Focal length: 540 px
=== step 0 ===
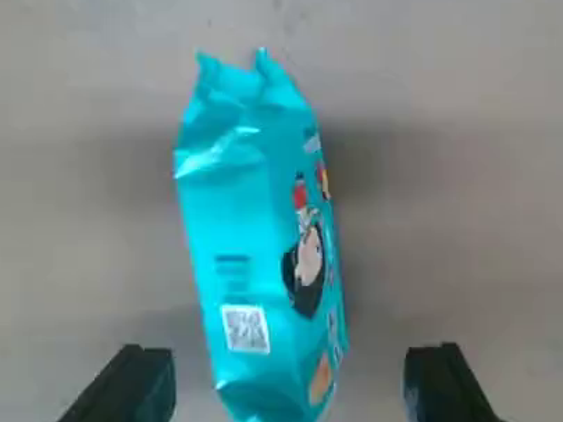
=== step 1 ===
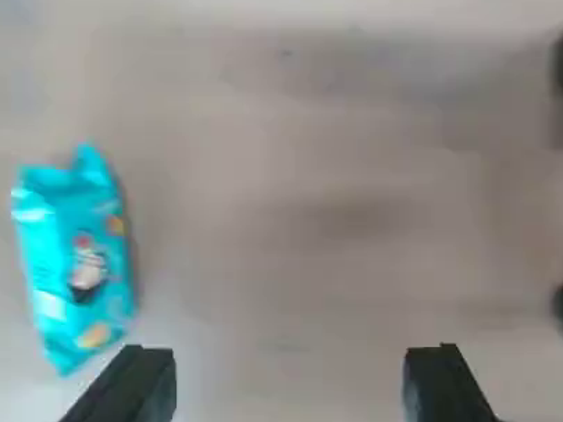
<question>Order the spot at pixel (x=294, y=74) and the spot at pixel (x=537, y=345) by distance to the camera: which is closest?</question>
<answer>the spot at pixel (x=294, y=74)</answer>
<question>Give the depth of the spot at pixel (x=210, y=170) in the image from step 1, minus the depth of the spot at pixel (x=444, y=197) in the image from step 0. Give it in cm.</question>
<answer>11.9 centimeters</answer>
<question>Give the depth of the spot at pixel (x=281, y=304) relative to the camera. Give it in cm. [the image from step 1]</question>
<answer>approximately 35.4 centimeters</answer>
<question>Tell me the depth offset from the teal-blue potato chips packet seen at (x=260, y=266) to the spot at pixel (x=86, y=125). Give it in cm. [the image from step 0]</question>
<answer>approximately 3.4 centimeters</answer>
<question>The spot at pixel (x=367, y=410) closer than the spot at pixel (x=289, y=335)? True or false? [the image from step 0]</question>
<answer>false</answer>
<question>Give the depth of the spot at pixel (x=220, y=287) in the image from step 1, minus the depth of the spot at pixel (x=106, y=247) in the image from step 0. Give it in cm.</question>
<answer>14.6 centimeters</answer>
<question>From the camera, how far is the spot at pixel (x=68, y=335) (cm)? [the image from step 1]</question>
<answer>approximately 32.2 centimeters</answer>
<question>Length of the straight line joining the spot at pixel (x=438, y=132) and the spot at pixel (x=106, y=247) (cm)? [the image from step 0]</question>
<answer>approximately 13.1 centimeters</answer>
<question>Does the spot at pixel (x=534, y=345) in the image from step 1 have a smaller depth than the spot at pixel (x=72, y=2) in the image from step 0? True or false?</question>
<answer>false</answer>
